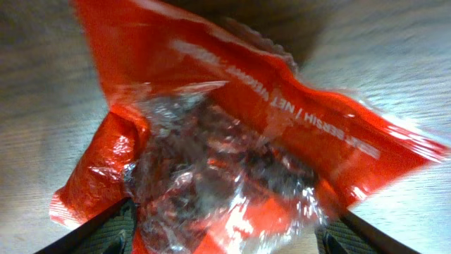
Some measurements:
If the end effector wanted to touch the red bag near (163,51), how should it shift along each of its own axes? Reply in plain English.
In gripper coordinates, the offset from the fingertips to the red bag near (163,51) is 2.1 cm left, 6.1 cm up and 1.3 cm forward.
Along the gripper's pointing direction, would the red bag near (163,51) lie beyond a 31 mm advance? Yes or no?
No.
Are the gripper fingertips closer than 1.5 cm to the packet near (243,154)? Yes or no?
No.
